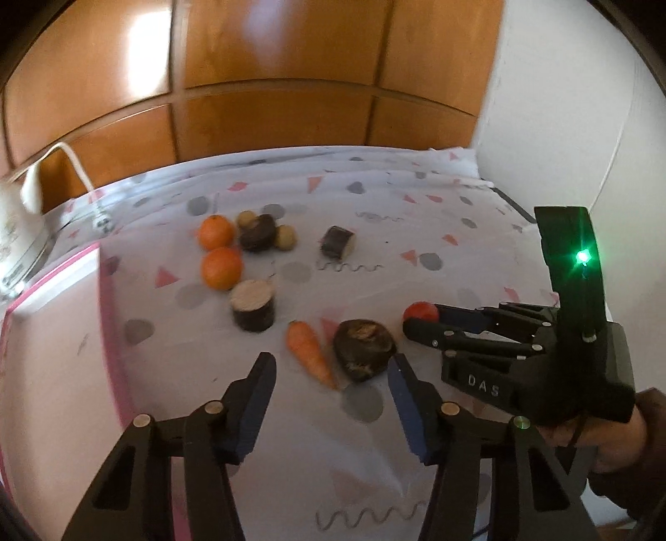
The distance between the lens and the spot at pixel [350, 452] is 137 mm.
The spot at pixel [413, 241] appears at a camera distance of 309 mm.
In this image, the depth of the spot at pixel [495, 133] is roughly 516 mm.
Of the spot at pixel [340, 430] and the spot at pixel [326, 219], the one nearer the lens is the spot at pixel [340, 430].
